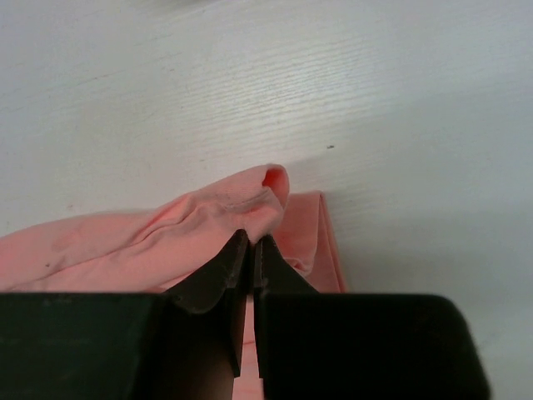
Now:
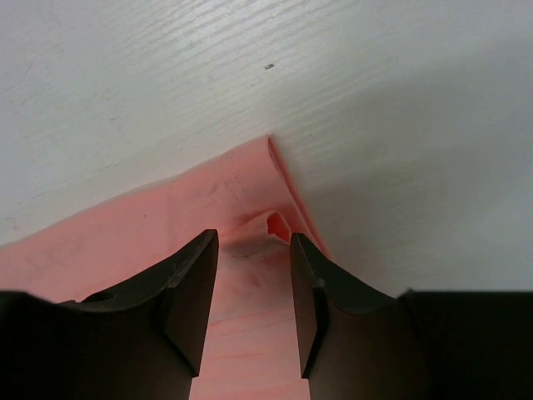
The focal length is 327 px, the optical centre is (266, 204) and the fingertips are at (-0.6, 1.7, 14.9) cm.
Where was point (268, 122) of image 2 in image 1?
[321, 185]
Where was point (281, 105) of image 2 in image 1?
[333, 174]
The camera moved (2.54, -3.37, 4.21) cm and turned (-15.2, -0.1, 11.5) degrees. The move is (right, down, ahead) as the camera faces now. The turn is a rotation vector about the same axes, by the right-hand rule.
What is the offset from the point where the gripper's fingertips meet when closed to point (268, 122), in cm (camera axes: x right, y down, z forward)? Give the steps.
Match in image 1: (321, 185)
Lens distortion: small
Corrected for the turn = (321, 185) rotated by (15.2, 0.1, -11.5) degrees = (311, 83)
Parallax in x = 311 - 268 = 43 px
Pixels from centre = 311 - 266 = 45 px
Depth = (focal length * move right - pixels from centre * move ahead) / parallax = (327 * 2.54 - 45 * 4.21) / 43 = (830.58 - 189.45) / 43 = 641.13 / 43 = 14.9 cm
Right of the camera = (x - centre x) * depth / focal length = (268 - 266) * 14.9 / 327 = 0.1 cm
Down from the camera = (y - centre y) * depth / focal length = (122 - 204) * 14.9 / 327 = -3.7 cm
Offset = (right, down, depth) - fingertips = (0.1, -3.7, 14.9) - (-0.6, 1.7, 14.9) = (0.7, -5.4, 0.0) cm
Is that point where the fingertips would close? no
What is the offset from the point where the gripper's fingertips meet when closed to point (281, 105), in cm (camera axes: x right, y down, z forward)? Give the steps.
Match in image 1: (333, 174)
Lens distortion: small
Corrected for the turn = (333, 174) rotated by (15.2, 0.1, -11.5) degrees = (321, 69)
Parallax in x = 321 - 281 = 40 px
Pixels from centre = 321 - 266 = 55 px
Depth = (focal length * move right - pixels from centre * move ahead) / parallax = (327 * 2.54 - 55 * 4.21) / 40 = (830.58 - 231.55) / 40 = 599.03 / 40 = 15.0 cm
Right of the camera = (x - centre x) * depth / focal length = (281 - 266) * 15.0 / 327 = 0.7 cm
Down from the camera = (y - centre y) * depth / focal length = (105 - 204) * 15.0 / 327 = -4.5 cm
Offset = (right, down, depth) - fingertips = (0.7, -4.5, 15.0) - (-0.6, 1.7, 14.9) = (1.3, -6.2, 0.1) cm
Is that point where the fingertips would close? no
